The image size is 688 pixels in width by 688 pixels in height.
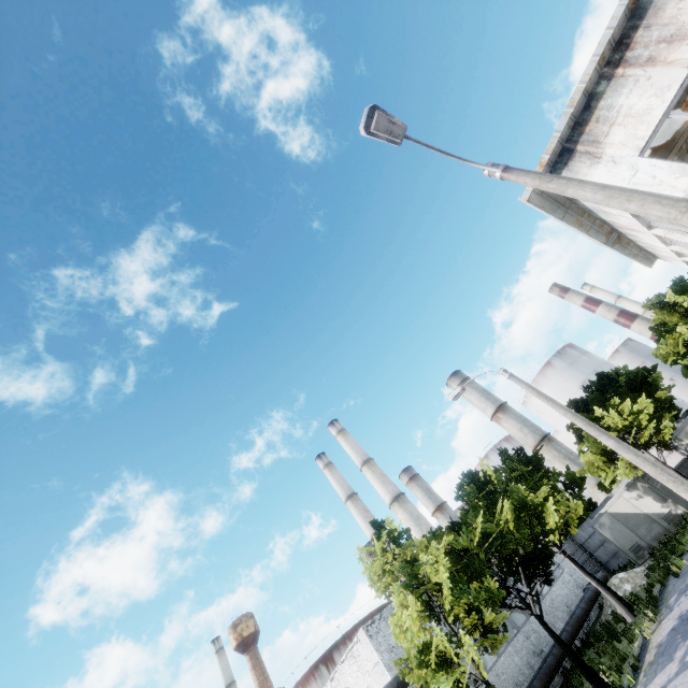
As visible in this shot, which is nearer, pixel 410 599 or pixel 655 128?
pixel 655 128

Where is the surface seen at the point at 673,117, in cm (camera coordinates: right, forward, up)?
(774, 808, 531)

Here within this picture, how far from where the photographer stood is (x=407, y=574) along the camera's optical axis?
14.7m

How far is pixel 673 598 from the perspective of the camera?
15.4 meters

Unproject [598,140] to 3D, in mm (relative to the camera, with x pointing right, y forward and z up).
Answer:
(6698, 9062, 5367)

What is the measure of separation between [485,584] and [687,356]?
24300 mm

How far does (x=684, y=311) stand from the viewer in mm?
24188

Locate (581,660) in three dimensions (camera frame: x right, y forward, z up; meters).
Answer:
(10.12, 14.68, -13.51)

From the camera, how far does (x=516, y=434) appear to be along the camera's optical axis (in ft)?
255

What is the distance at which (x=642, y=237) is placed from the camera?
14.3 m

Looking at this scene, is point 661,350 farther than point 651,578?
Yes

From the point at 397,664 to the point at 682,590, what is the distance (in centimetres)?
1299

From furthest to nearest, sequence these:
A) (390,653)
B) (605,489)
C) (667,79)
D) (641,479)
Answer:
1. (605,489)
2. (641,479)
3. (390,653)
4. (667,79)

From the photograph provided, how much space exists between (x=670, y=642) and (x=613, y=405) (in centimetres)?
1440

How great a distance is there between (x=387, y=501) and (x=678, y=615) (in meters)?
31.9

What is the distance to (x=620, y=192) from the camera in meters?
5.26

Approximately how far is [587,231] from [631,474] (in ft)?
59.9

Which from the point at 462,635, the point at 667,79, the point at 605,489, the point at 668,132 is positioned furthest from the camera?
the point at 605,489

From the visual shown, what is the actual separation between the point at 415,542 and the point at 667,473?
1119 cm

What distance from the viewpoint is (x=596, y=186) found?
5508 mm

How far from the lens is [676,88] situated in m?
7.91

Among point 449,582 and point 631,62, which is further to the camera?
point 449,582

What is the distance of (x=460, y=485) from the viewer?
22.7 metres
